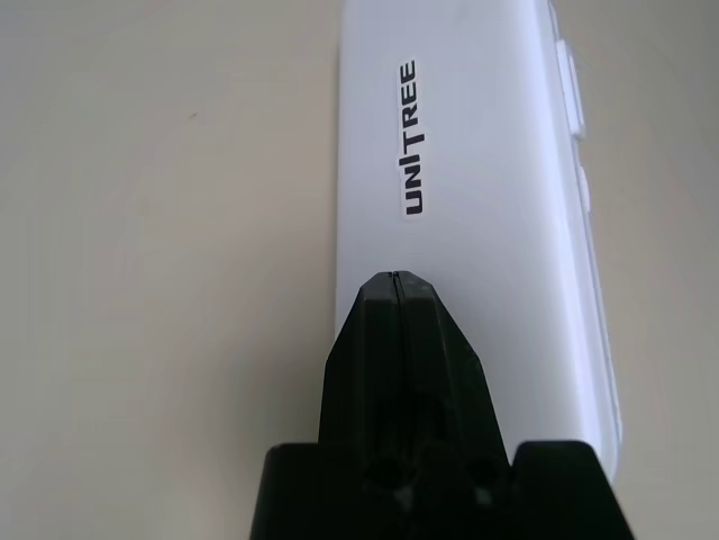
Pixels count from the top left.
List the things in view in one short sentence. A white case-like object with black lettering lies on a plain beige surface, with a black gripper in front of it.
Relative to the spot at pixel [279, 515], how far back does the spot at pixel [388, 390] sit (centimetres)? 2.2
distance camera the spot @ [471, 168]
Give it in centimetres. 13.1
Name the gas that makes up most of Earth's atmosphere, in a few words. Nitrogen gas
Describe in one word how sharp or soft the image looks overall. Soft
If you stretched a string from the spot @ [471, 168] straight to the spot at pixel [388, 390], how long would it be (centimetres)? 7.9
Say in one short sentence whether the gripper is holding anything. The gripper's jaws are closed with nothing visible between them.
